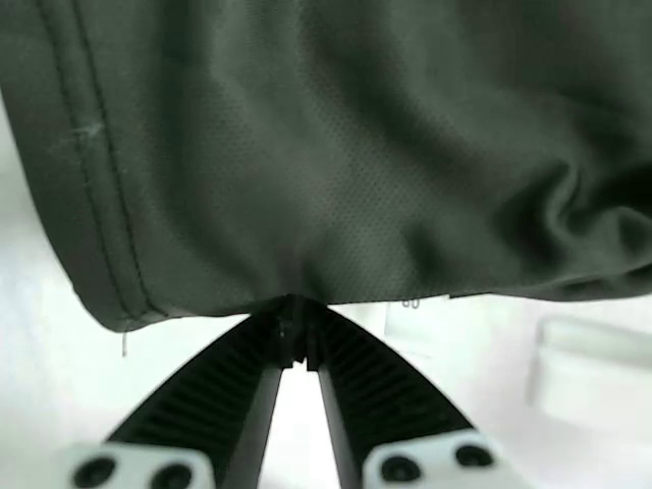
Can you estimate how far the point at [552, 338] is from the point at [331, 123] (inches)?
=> Approximately 3.9 inches
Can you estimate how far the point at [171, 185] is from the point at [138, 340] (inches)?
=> Approximately 2.5 inches
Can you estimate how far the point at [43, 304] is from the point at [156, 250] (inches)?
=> Approximately 2.3 inches
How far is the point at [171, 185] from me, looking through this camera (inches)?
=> Approximately 4.2 inches
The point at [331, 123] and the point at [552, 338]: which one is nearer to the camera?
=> The point at [331, 123]
